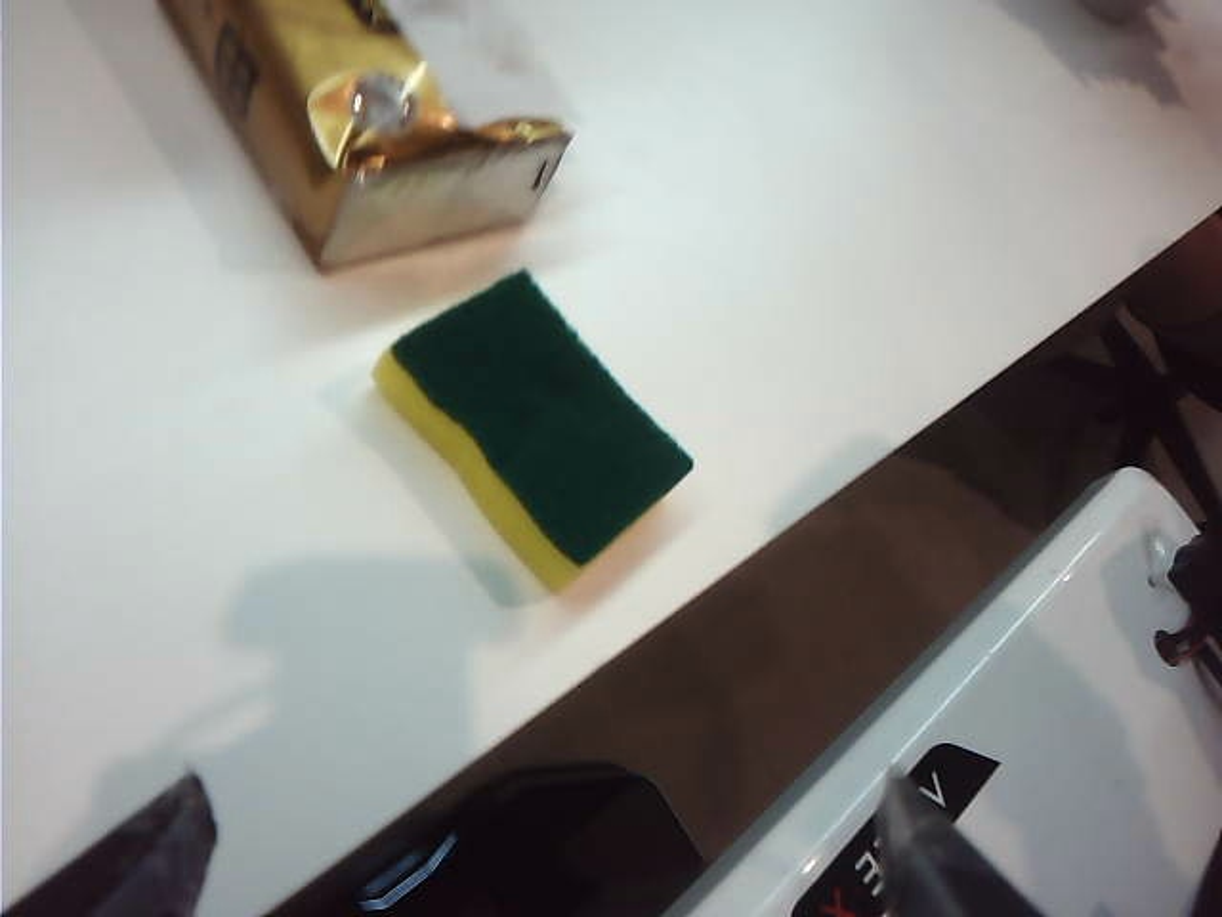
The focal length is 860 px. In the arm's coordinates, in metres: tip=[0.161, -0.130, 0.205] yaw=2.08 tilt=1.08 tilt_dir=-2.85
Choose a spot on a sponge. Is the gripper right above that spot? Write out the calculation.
Sponge: pixel (554, 449)
Going straight down, the gripper lands at: (325, 905)
Gap right in the image ≈ 0.046 m
Gap up in the image ≈ 0.145 m
Image right, in the arm's axes = (cos(yaw), sin(yaw)) = (cos(2.08), sin(2.08)) = (-0.487, 0.873)
Image up, in the arm's axes = (-sin(yaw), cos(yaw)) = (-0.873, -0.487)
Move = gap right * image right + gap up * image up = 0.046 * (-0.487, 0.873) + 0.145 * (-0.873, -0.487) = (-0.149, -0.030) m
Target = tip + move = (0.161, -0.130) + (-0.149, -0.030) = (0.012, -0.160) m
Distance to move = sqrt((-0.149)^2 + (-0.030)^2) = 0.152 m
Lined up (within 0.02 m)? 0.152 >= 0.02, so no
